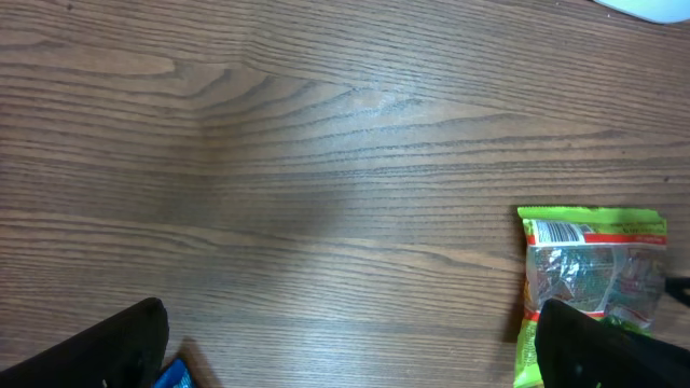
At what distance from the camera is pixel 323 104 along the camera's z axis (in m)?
0.266

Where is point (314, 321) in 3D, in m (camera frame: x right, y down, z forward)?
(-0.027, 0.107, 0.296)

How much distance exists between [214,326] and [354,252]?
0.425 ft

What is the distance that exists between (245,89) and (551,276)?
0.301 metres

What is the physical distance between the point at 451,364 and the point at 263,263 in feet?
0.641

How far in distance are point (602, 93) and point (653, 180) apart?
0.322 ft

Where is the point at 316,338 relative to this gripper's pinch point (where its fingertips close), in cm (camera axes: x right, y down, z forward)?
(-2.5, 8.9, 20.3)

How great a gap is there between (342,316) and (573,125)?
254 millimetres

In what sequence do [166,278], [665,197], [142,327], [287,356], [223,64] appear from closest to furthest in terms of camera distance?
[142,327]
[223,64]
[166,278]
[287,356]
[665,197]

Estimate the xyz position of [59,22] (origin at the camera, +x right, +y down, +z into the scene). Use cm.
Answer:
(-19.4, -11.7, 23.5)

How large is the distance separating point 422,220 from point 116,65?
25.5cm

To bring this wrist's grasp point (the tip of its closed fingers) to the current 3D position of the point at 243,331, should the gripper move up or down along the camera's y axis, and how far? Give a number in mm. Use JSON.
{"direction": "down", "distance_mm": 79}

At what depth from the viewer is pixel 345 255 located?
0.289 meters

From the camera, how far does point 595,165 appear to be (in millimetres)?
304

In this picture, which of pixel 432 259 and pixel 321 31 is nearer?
pixel 321 31

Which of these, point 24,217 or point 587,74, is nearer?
point 24,217

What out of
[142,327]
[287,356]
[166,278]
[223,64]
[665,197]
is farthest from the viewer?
[665,197]

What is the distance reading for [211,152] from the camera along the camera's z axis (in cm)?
26.2

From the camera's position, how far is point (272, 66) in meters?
0.257

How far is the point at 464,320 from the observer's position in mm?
314

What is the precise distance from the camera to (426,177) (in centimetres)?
28.6

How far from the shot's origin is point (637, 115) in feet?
0.988

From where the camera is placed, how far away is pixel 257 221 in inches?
10.82

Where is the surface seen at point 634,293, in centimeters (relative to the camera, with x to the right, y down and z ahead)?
(26.7, 9.1, 32.1)

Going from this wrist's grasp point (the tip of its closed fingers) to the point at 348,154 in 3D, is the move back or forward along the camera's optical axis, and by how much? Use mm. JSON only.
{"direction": "forward", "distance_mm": 180}

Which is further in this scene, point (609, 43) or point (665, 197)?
point (665, 197)

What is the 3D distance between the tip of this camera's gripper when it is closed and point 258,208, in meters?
0.192
